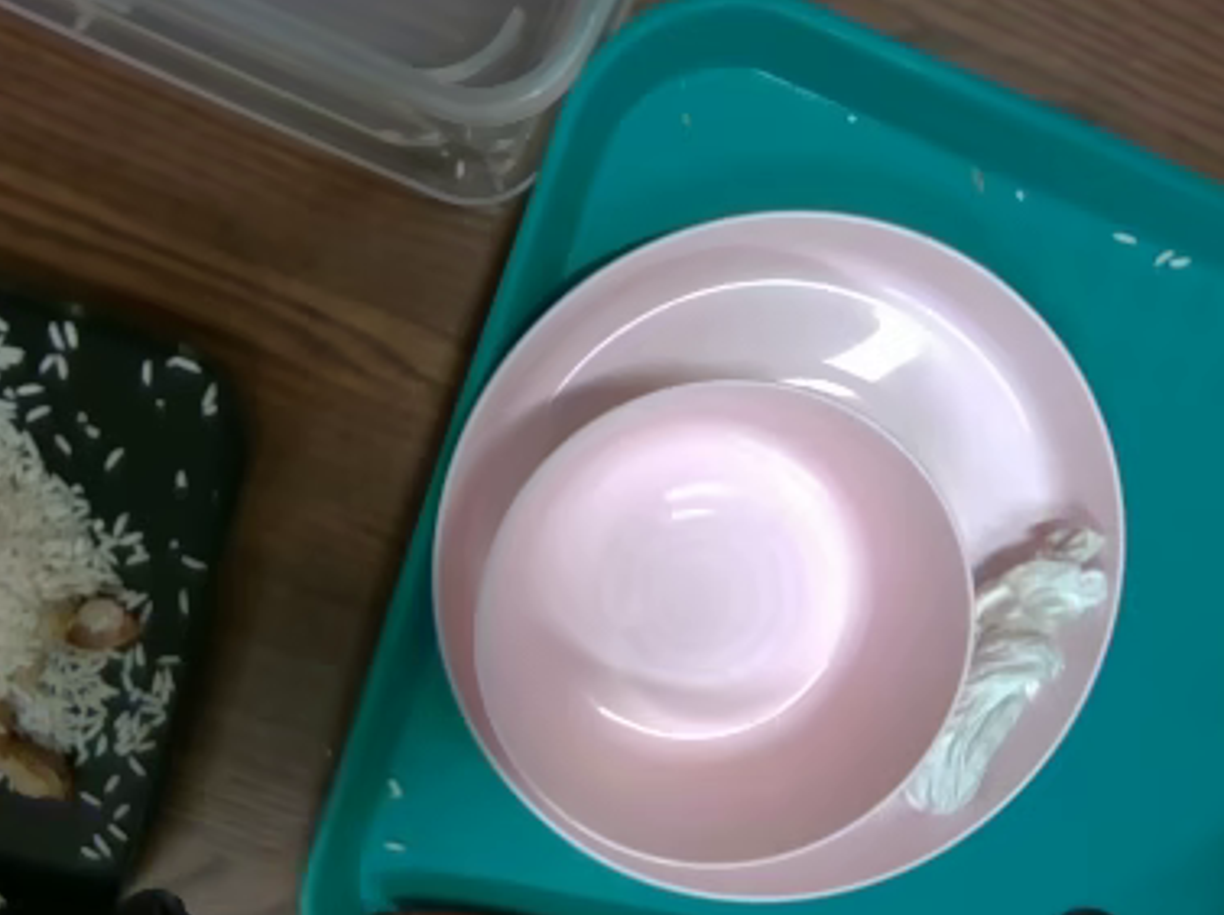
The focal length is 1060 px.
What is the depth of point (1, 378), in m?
0.27
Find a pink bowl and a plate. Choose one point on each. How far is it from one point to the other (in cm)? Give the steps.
Pink bowl: pixel (725, 605), depth ≈ 29.3 cm
Plate: pixel (826, 303), depth ≈ 27.5 cm
Gap in the image plane ≈ 8.3 cm
Depth gap = 29.3 − 27.5 = 1.8 cm
Total distance = √(gap in the image plane² + depth gap²) = √(8.3² + 1.8²) = 8.5 cm
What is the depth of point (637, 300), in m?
0.27
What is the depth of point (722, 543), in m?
0.29
